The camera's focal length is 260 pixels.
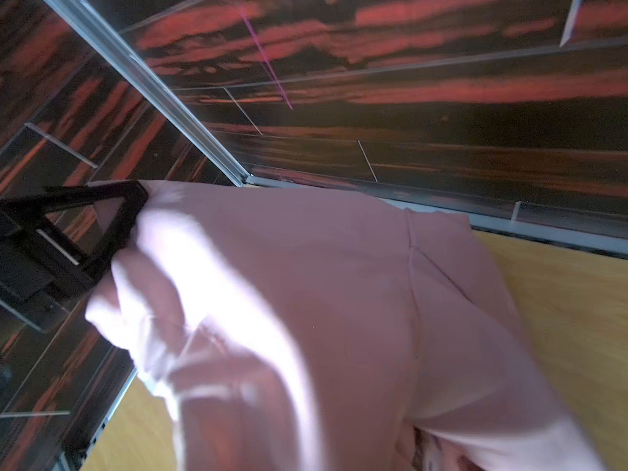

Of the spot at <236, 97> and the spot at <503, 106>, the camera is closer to the spot at <503, 106>.
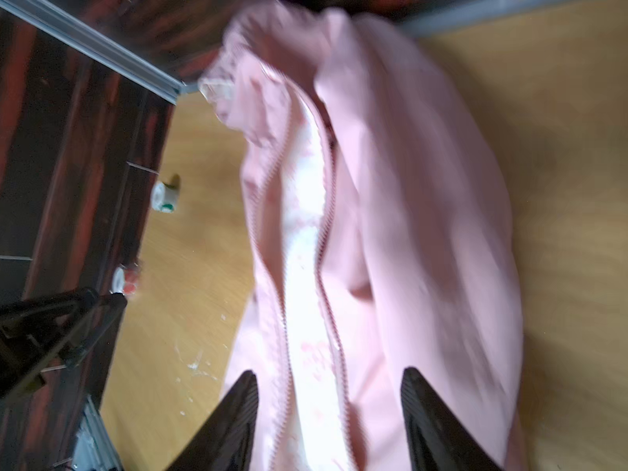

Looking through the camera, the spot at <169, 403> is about 17.8 in away.
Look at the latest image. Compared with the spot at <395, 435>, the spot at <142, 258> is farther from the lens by 21.4 in.
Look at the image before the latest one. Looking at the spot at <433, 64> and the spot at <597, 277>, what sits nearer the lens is the spot at <433, 64>.
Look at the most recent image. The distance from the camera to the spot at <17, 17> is 19.2 in.
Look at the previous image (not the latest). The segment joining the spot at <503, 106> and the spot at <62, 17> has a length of 27.9 in.
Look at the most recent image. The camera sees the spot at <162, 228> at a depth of 22.3 in.
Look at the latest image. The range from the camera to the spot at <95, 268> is 25.1 in.
